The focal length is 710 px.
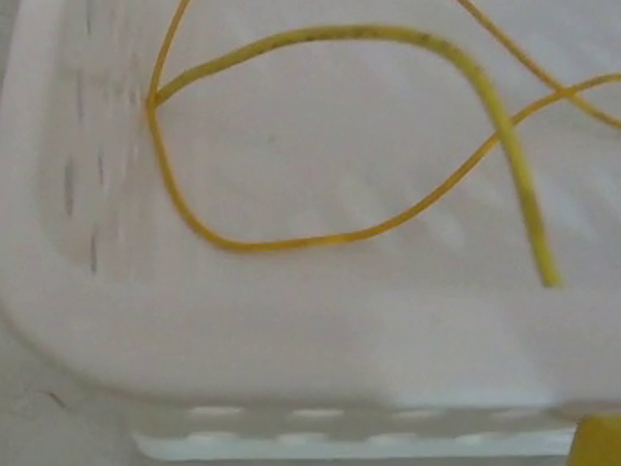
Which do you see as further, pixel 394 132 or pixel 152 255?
pixel 394 132

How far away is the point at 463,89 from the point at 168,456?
0.119m

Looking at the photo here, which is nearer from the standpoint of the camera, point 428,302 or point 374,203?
point 428,302

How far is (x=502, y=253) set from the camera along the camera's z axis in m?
0.166

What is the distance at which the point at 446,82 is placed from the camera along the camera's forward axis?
0.192 metres

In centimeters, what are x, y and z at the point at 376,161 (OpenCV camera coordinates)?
(1.5, -1.7, 17.5)

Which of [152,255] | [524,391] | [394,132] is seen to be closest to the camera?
[524,391]

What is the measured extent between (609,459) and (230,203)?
95 mm

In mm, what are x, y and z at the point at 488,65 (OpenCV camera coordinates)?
(47, -45, 197)

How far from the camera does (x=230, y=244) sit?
0.517ft

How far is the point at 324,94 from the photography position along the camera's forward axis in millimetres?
185

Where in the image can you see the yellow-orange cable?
(360, 37)

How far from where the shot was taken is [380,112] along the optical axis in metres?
0.184

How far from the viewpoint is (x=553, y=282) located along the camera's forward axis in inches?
6.43

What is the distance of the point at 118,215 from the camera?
14.9 cm

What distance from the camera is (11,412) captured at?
0.447 feet

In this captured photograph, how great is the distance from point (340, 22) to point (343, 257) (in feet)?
0.249

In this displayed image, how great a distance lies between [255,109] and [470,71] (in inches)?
2.35
